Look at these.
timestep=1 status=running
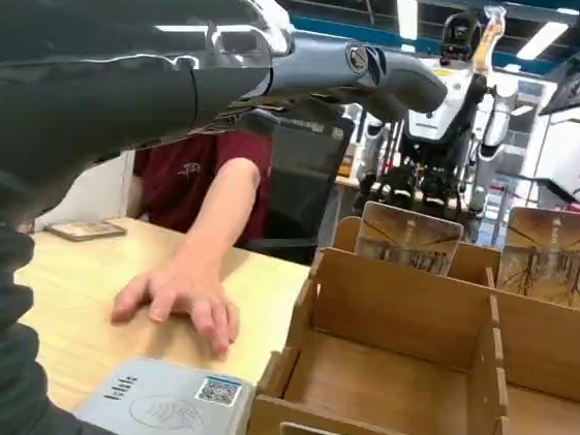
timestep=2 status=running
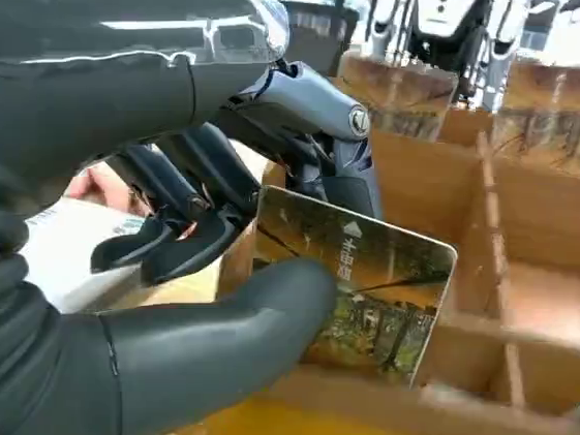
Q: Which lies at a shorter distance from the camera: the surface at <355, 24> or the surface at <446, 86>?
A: The closer one is the surface at <446, 86>.
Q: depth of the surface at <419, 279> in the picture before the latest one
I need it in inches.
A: 9.8in.
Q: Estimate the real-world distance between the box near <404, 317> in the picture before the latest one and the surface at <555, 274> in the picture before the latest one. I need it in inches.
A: roughly 3.7in
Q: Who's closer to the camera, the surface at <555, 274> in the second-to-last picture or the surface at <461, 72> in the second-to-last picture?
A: The surface at <555, 274> in the second-to-last picture, it seems.
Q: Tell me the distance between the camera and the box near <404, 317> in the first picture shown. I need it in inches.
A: Around 10.2in.
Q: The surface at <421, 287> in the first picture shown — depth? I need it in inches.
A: Estimated at 9.9in.
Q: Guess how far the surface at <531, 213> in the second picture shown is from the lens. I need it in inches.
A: Roughly 9.2in from the viewpoint.
